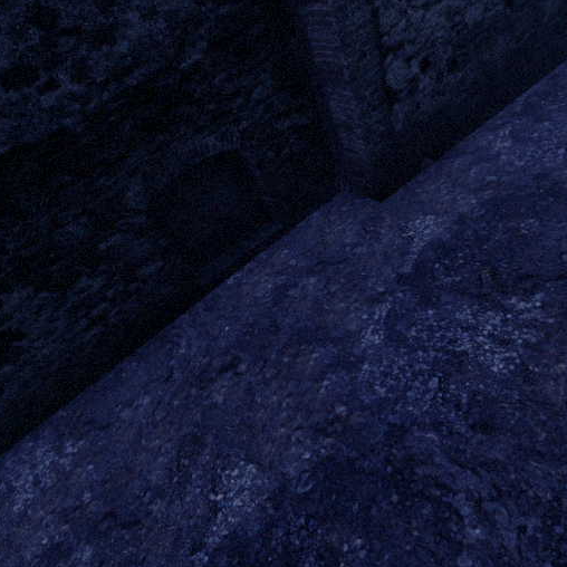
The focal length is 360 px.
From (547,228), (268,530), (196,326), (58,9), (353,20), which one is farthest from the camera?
(196,326)

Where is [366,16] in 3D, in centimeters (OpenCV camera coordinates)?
(83, -263, 374)

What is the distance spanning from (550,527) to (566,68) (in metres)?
6.31

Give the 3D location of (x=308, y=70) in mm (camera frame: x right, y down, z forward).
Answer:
(305, -2506, 4456)

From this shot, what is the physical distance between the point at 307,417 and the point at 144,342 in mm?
2667

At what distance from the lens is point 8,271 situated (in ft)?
11.7

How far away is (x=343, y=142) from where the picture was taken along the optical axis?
4.74 m

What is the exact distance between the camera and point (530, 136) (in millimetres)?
4570

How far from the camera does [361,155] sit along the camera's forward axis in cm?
459

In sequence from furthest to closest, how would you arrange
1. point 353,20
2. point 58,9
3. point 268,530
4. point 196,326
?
point 196,326 > point 353,20 > point 58,9 > point 268,530

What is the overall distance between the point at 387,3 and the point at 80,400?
5.55 m

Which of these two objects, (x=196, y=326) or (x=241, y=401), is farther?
(x=196, y=326)

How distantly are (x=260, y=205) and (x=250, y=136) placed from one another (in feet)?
3.44

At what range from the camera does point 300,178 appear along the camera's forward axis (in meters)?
5.01

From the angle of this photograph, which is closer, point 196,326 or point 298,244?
point 196,326

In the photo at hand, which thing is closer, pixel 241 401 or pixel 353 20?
pixel 241 401

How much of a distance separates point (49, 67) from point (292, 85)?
97.8 inches

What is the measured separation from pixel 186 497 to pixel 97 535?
2.87ft

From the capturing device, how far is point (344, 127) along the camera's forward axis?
4539mm

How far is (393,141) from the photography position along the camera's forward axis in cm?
453

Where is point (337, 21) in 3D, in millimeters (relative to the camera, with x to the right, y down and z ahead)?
(523, -2484, 3615)

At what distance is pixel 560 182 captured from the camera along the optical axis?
3787 mm

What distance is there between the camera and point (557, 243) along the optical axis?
3.24 meters
